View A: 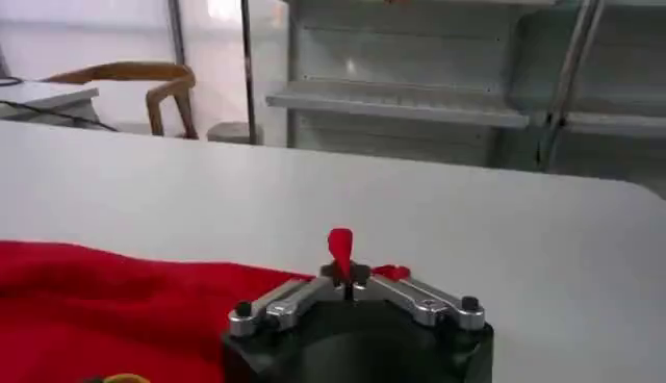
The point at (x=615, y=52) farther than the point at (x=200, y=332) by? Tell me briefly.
by 749 mm

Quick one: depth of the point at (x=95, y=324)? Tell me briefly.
Roughly 229 mm from the viewpoint.

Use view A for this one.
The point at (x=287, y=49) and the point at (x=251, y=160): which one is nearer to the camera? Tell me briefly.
Closer: the point at (x=251, y=160)

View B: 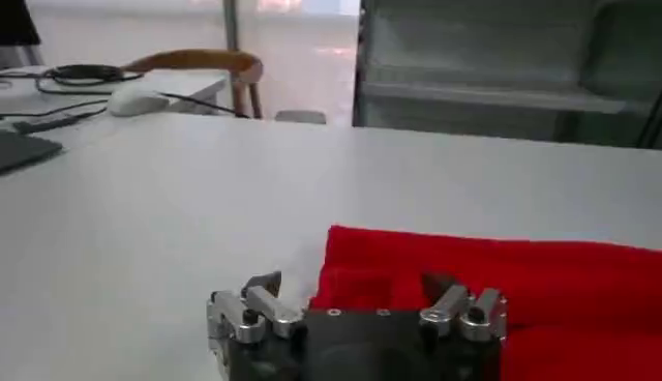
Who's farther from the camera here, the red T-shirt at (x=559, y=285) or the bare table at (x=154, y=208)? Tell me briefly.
The bare table, by depth.

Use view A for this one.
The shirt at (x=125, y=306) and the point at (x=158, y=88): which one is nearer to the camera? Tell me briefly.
Closer: the shirt at (x=125, y=306)

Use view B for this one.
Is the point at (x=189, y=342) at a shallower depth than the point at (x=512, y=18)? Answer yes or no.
Yes.

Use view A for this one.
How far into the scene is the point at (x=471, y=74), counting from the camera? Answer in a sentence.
Its depth is about 1414 mm.

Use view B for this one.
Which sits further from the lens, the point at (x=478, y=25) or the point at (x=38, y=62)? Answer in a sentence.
My answer is the point at (x=38, y=62).

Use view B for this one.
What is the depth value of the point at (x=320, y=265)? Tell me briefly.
About 277 mm from the camera.

